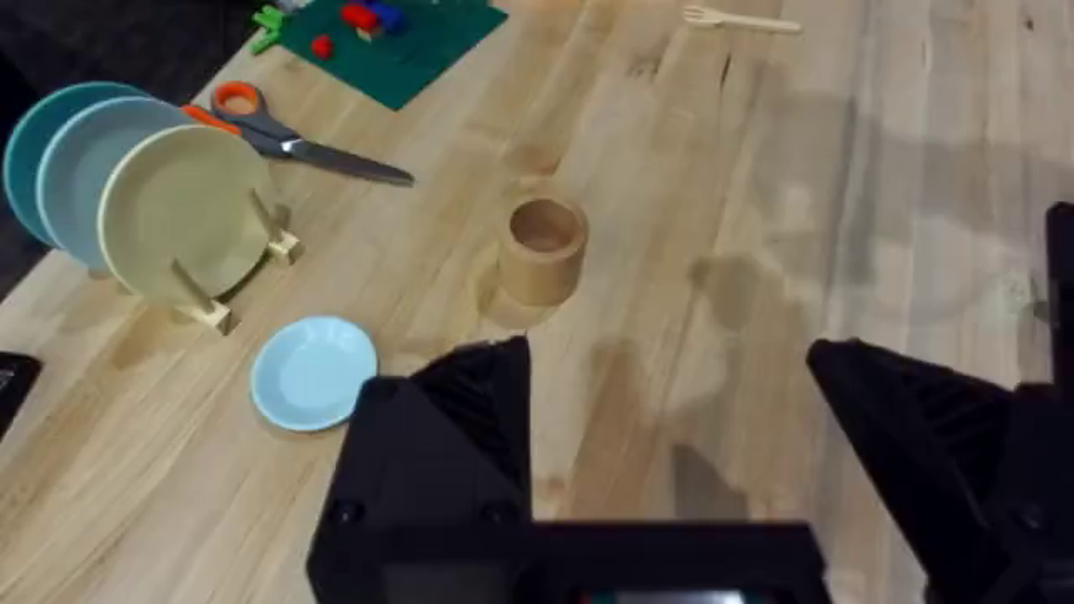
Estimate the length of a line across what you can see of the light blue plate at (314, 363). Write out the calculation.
Actual size ≈ 7.7 cm
Opposite edges: (279, 425), (343, 321)
Apparent size = √((343 − 279)² + (425 − 321)²) = 122 px
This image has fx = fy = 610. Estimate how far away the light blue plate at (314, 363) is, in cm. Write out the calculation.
Depth = focal length × actual size / apparent size = 610 × 7.7 / 122 = 38.5 cm
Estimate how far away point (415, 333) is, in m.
0.419
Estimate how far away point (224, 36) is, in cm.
176.0
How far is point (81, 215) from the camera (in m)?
0.364
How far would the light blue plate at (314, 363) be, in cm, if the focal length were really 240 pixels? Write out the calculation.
Depth = focal length × actual size / apparent size = 240 × 7.7 / 122 = 15.1 cm
